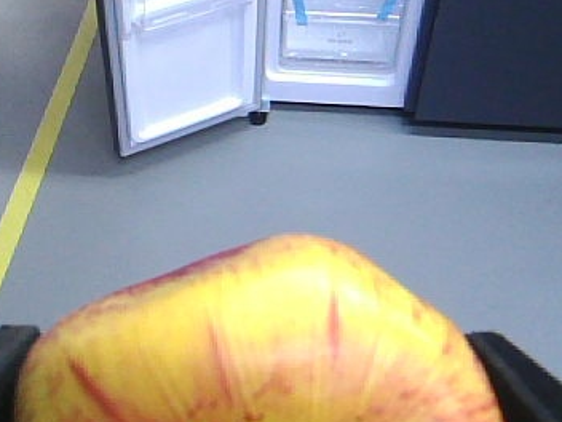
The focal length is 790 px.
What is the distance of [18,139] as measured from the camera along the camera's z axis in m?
1.88

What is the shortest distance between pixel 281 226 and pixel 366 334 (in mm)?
1611

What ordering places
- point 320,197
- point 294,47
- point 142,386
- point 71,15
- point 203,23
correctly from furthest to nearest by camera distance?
point 71,15 → point 294,47 → point 320,197 → point 203,23 → point 142,386

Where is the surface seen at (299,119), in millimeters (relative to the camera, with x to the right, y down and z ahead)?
(45, -232, 1977)

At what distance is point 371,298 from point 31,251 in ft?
5.30

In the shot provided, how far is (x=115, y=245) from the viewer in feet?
5.39

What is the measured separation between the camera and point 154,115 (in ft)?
5.73

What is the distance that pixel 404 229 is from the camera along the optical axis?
67.57 inches

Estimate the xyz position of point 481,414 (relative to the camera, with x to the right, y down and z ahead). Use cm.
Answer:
(2.4, 2.5, 9.7)

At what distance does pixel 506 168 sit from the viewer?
187.8 cm

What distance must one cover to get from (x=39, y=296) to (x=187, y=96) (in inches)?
21.69

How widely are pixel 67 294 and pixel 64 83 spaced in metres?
0.72

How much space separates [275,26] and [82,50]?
0.63 meters

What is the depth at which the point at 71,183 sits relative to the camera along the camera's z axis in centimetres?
177.5

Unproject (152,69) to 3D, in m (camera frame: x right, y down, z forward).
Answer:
(-0.273, -0.300, 1.654)

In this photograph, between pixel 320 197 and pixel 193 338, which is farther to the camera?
pixel 320 197

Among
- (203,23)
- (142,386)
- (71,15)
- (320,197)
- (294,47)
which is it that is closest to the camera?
(142,386)

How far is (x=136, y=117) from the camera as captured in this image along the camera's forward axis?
171.6cm

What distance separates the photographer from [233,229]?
5.548 feet

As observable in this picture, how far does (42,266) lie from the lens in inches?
62.77

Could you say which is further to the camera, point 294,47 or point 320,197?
point 294,47

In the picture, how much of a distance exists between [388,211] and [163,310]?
1.68 metres
